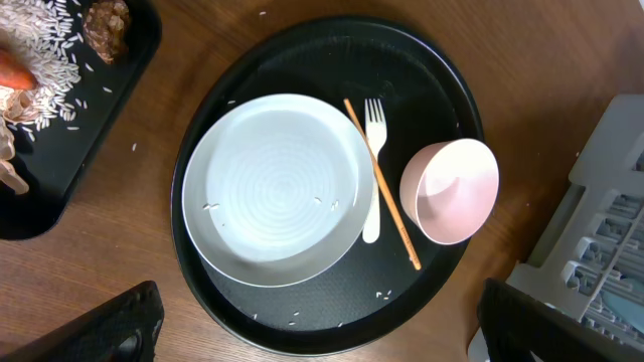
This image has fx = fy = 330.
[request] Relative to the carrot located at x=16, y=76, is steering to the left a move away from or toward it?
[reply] Toward
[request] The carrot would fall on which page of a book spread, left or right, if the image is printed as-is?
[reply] Left
